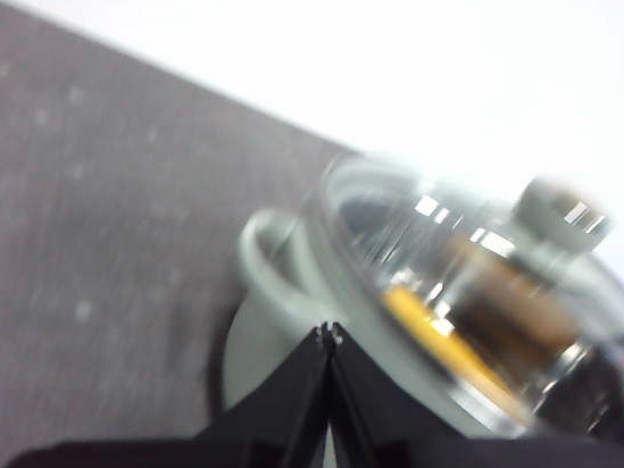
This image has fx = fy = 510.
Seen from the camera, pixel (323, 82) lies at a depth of 780 mm.
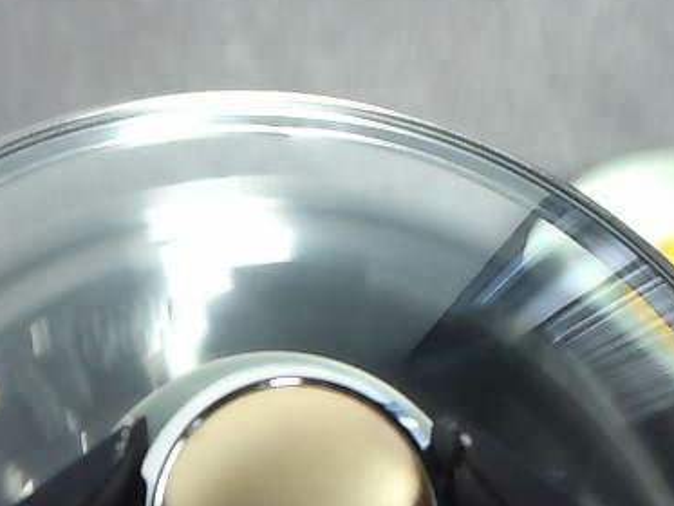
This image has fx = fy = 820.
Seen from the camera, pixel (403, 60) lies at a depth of 466 mm.
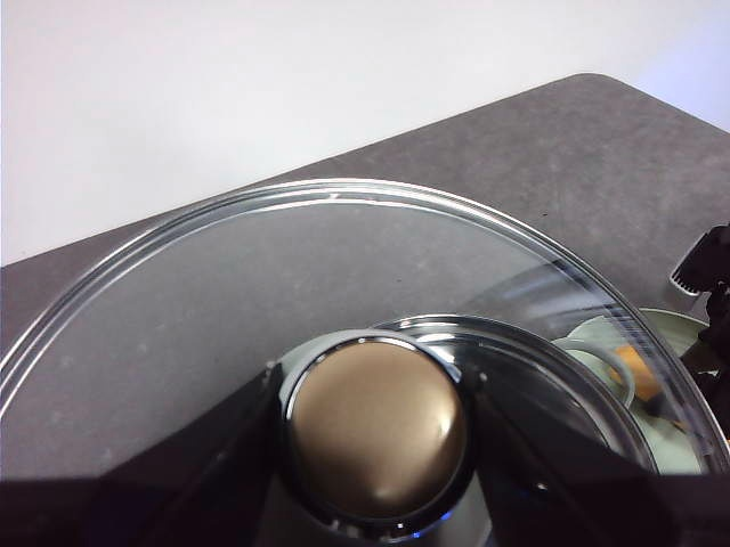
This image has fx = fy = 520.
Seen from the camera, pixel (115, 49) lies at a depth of 581 mm.
